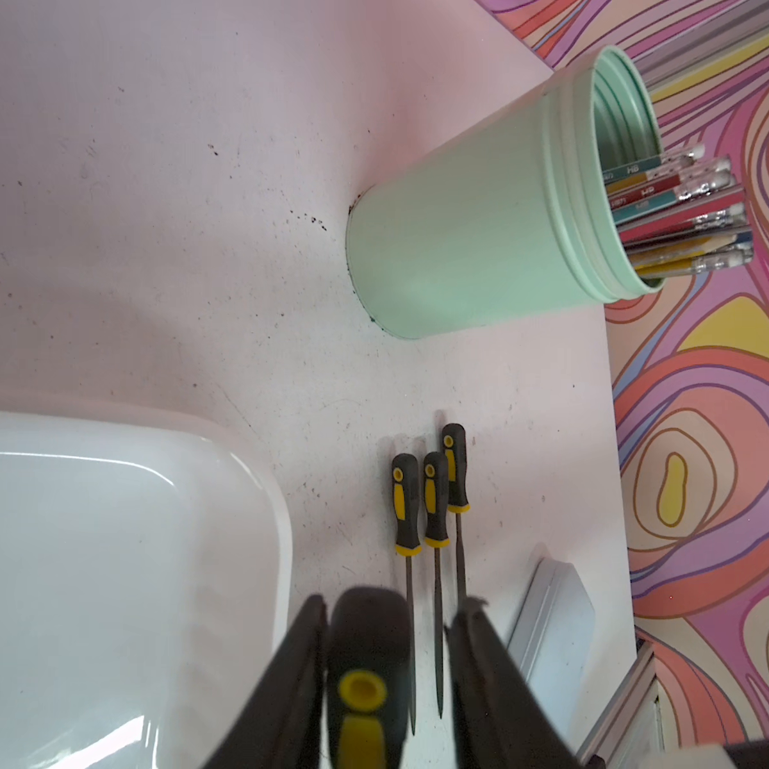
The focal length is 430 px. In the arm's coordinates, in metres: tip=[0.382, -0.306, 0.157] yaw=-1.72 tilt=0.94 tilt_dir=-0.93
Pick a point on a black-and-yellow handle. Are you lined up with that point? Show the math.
Black-and-yellow handle: pixel (363, 651)
Where the gripper would land if it went straight down: (175, 532)
Offset right in the image ≈ -0.020 m, after correcting for the viewing angle (in raw pixels, the point is right of the landing spot)
Offset up in the image ≈ 0.004 m
Image right, in the arm's axes = (cos(yaw), sin(yaw)) = (cos(-1.72), sin(-1.72)) = (-0.149, -0.989)
Image up, in the arm's axes = (-sin(yaw), cos(yaw)) = (0.989, -0.149)
Move = offset right · image right + offset up · image up = -0.020 · (-0.149, -0.989) + 0.004 · (0.989, -0.149) = (0.007, 0.019) m
Target = tip + move = (0.382, -0.306) + (0.007, 0.019) = (0.389, -0.287) m
Distance to move = √(0.007² + 0.019²) = 0.02025 m
Lined up (within 0.02 m)? 0.02025 ≥ 0.02, so no
